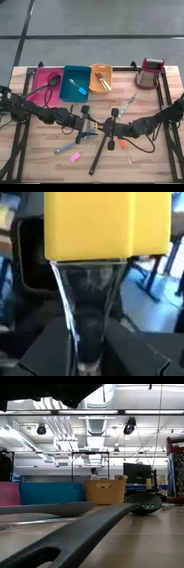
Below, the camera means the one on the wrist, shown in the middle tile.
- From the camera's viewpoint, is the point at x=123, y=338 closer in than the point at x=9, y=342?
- Yep
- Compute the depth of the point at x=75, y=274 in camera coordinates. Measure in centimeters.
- Approx. 9 cm
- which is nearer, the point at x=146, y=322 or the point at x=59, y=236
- The point at x=59, y=236
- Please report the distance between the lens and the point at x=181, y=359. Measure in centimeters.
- Approx. 16 cm
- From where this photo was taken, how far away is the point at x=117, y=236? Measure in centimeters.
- Approx. 8 cm
